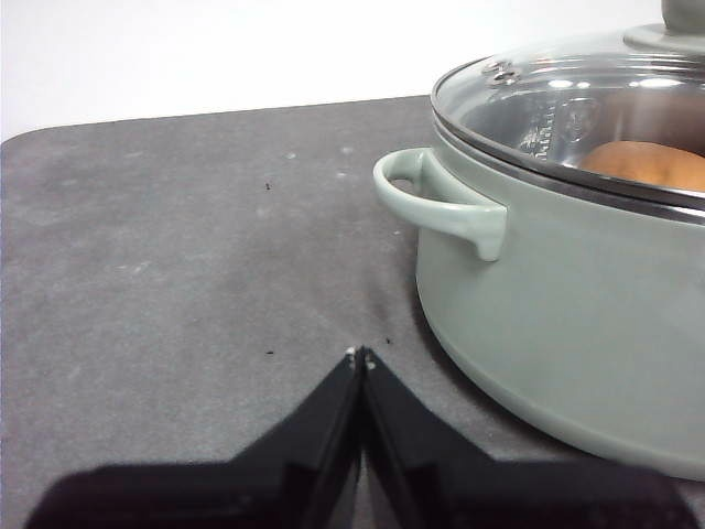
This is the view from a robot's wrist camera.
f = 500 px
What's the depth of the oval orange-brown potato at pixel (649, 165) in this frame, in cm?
27
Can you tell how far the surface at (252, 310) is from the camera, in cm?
35
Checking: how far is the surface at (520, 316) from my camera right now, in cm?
21
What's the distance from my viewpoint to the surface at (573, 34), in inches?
30
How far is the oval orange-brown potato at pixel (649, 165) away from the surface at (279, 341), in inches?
9
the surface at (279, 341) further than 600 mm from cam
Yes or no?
No
